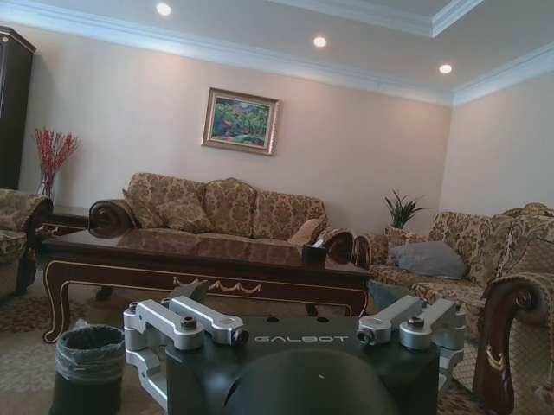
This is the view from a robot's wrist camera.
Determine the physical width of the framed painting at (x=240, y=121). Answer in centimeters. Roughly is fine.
From the image, the width of the framed painting at (x=240, y=121) is estimated at 79 cm.
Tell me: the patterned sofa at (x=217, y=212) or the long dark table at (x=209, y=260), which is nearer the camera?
Weighing the patterned sofa at (x=217, y=212) against the long dark table at (x=209, y=260) for camera distance, the nearer is the long dark table.
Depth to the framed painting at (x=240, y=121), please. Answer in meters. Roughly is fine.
The z-distance from the camera to the framed painting at (x=240, y=121) is 3.79 m.
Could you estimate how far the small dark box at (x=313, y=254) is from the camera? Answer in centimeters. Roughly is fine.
Looking through the camera, the small dark box at (x=313, y=254) is about 202 cm away.
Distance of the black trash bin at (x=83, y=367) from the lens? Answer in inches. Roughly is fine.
Along the camera's viewing axis, the black trash bin at (x=83, y=367) is 43 in out.
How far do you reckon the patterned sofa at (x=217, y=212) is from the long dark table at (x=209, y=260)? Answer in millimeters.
From the patterned sofa at (x=217, y=212) to the long dark table at (x=209, y=260) it is 1774 mm.
